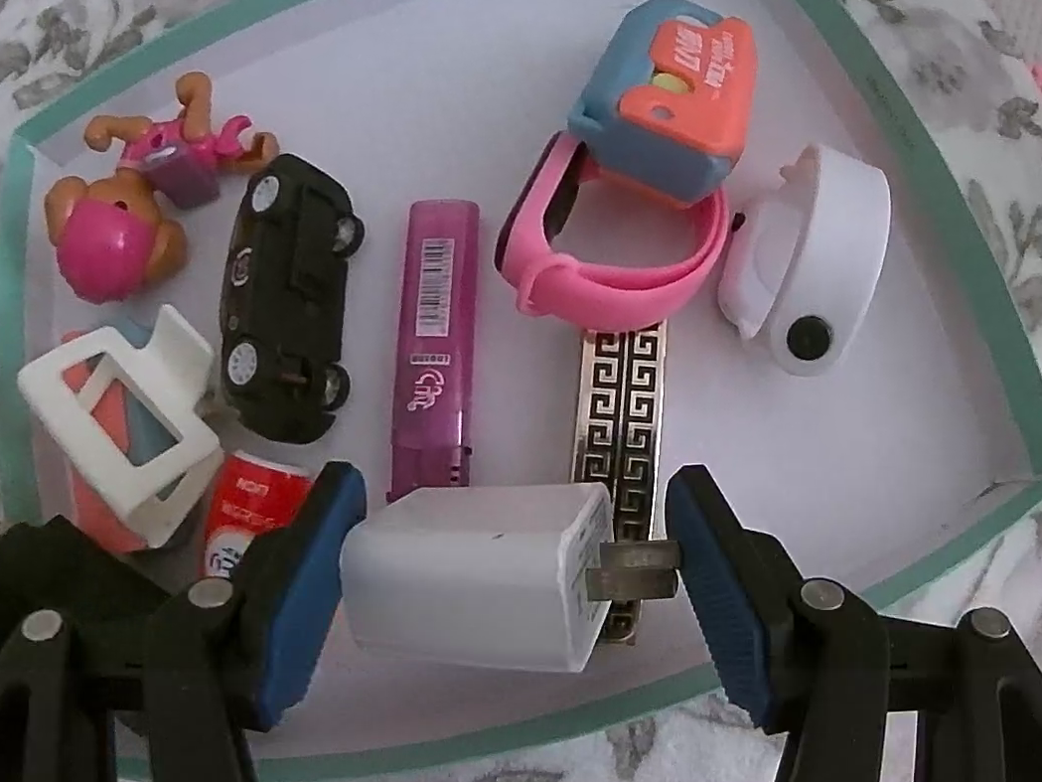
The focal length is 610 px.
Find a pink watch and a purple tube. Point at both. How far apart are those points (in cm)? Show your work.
Pink watch: pixel (594, 296), depth ≈ 13.0 cm
Purple tube: pixel (434, 364), depth ≈ 15.2 cm
Difference across the image ≈ 4.0 cm
Depth difference = 15.2 - 13.0 = 2.2 cm
Total distance = √(difference across the image² + depth difference²) = √(4.0² + 2.2²) = 4.6 cm
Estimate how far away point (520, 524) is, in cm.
10.1
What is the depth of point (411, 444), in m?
0.147
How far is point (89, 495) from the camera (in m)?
0.142
